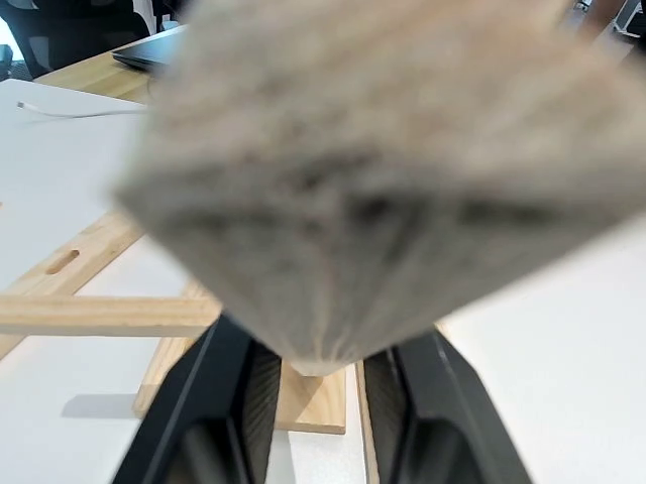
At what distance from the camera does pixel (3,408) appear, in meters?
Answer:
0.192
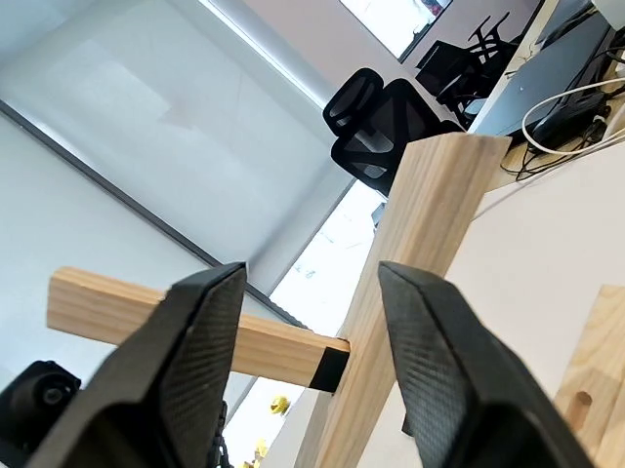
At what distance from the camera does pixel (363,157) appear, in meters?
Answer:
1.465
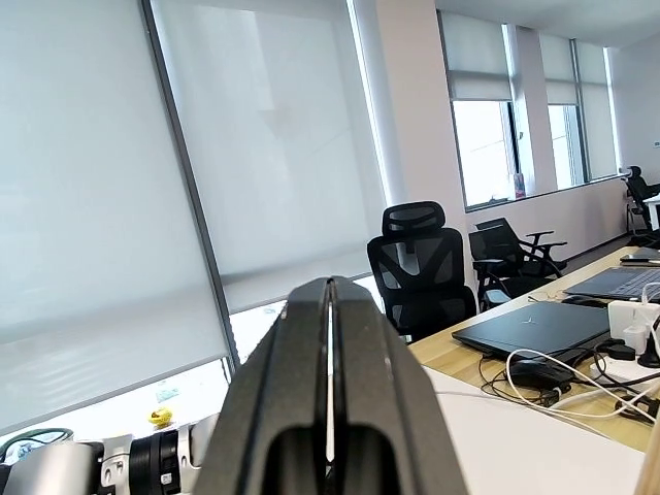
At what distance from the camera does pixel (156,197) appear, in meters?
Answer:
1.423
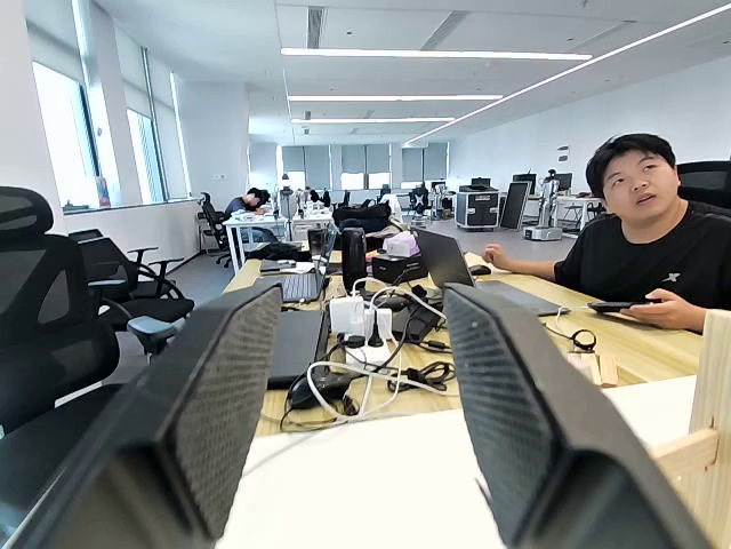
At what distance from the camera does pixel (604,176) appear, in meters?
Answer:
0.907
